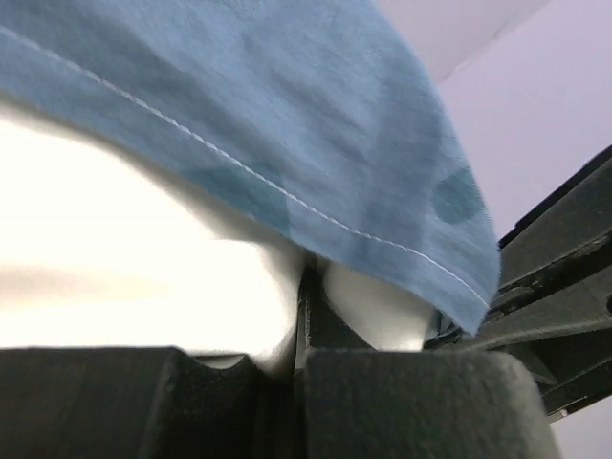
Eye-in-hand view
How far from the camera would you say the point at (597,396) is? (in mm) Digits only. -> 143
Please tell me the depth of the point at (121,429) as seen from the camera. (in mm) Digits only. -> 29
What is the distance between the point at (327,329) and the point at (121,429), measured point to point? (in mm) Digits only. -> 62
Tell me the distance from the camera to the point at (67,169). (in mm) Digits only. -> 98
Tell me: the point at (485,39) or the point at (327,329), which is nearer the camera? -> point at (327,329)
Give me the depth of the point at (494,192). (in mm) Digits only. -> 775
